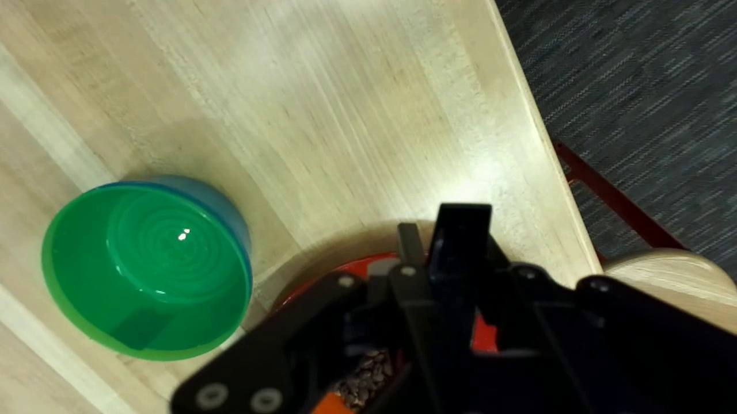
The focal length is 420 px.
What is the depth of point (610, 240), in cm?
146.7
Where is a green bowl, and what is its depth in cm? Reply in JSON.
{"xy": [173, 248], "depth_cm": 29.2}
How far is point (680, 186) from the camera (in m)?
1.41
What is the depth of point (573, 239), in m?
0.30
